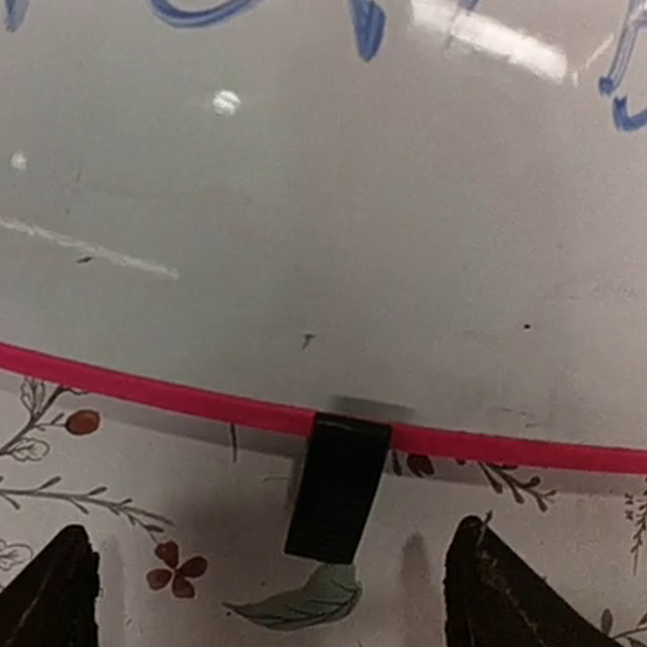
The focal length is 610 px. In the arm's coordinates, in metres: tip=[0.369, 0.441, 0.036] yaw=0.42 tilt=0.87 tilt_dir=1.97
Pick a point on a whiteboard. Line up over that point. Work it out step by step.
Whiteboard: at (424, 120)
Spot straight below the gripper: (267, 542)
Error right in the picture ≈ 0.023 m
Error up in the picture ≈ 0.059 m
Picture right, in the arm's axes = (cos(yaw), sin(yaw)) = (cos(0.42), sin(0.42)) = (0.913, 0.408)
Picture up, in the arm's axes = (-sin(yaw), cos(yaw)) = (-0.408, 0.913)
Move = error right × picture right + error up × picture up = 0.023 × (0.913, 0.408) + 0.059 × (-0.408, 0.913) = (-0.003, 0.063) m
New position = tip + move = (0.369, 0.441) + (-0.003, 0.063) = (0.366, 0.504) m
Distance to move = √((-0.003)² + 0.063²) = 0.063 m
Lined up already (within 0.02 m)? 0.063 ≥ 0.02, so no
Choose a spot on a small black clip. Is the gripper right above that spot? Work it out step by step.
Small black clip: at (349, 449)
Spot straight below the gripper: (267, 542)
Error right in the picture ≈ 0.013 m
Error up in the picture ≈ 0.017 m
Picture right, in the arm's axes = (cos(yaw), sin(yaw)) = (cos(0.42), sin(0.42)) = (0.913, 0.408)
Picture up, in the arm's axes = (-sin(yaw), cos(yaw)) = (-0.408, 0.913)
Move = error right × picture right + error up × picture up = 0.013 × (0.913, 0.408) + 0.017 × (-0.408, 0.913) = (0.005, 0.021) m
New position = tip + move = (0.369, 0.441) + (0.005, 0.021) = (0.374, 0.462) m
Distance to move = √(0.005² + 0.021²) = 0.022 m
Lined up (within 0.02 m)? 0.022 ≥ 0.02, so no
